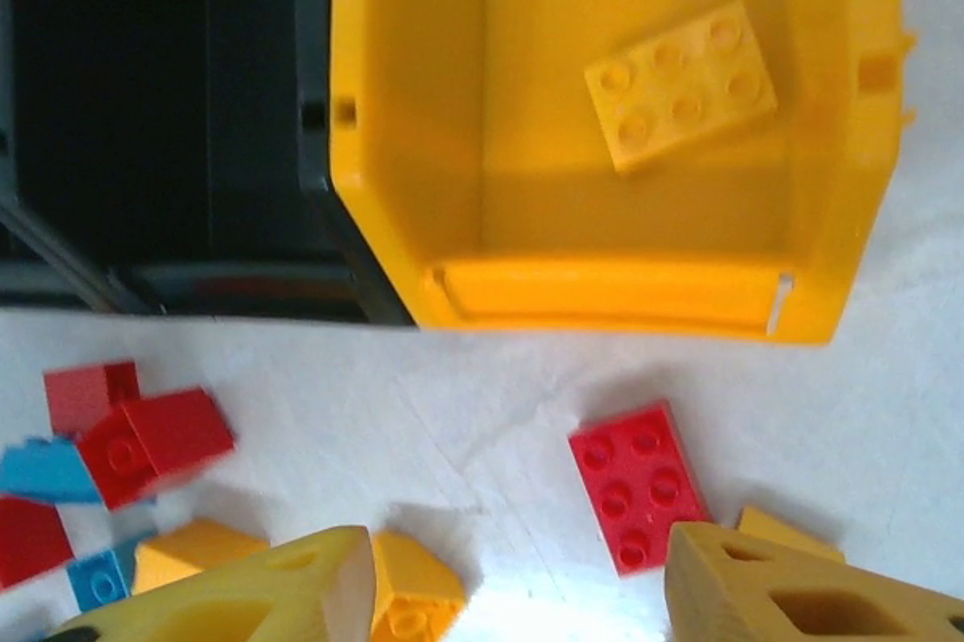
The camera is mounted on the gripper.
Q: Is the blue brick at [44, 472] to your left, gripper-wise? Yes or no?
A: Yes
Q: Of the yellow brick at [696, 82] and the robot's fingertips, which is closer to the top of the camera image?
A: The yellow brick at [696, 82]
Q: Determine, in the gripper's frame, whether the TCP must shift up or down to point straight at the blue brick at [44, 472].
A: Down
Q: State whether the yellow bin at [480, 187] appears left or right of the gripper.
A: Left
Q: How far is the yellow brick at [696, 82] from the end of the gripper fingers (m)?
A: 0.144 meters
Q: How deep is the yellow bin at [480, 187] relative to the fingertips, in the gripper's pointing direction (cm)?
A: 14.8 centimeters
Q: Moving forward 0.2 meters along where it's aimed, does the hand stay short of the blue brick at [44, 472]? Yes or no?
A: No
